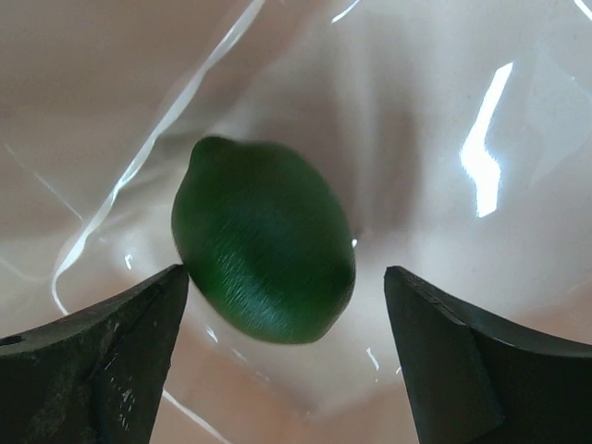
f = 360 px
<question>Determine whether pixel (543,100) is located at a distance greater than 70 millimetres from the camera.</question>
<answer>Yes.</answer>
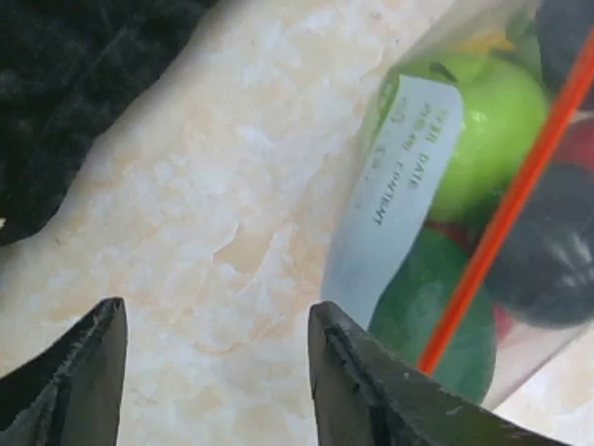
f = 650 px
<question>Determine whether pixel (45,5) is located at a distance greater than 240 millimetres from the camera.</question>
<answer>Yes.</answer>
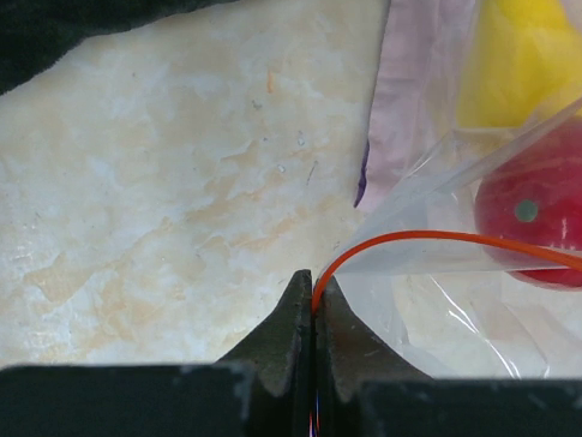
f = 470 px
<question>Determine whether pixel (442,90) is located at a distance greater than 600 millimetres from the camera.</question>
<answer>No.</answer>
